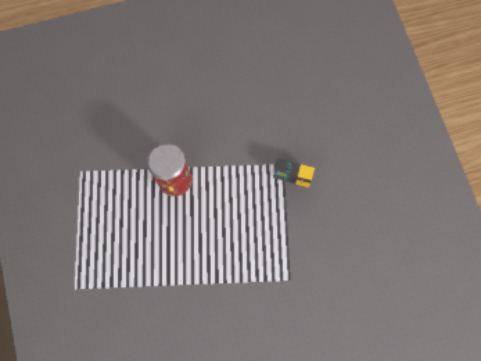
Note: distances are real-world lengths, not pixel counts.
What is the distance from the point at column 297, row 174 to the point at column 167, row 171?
10 inches

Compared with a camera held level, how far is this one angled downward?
73 deg

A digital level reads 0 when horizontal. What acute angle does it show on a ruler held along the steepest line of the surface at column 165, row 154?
0 deg

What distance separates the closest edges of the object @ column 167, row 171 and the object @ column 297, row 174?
6 inches

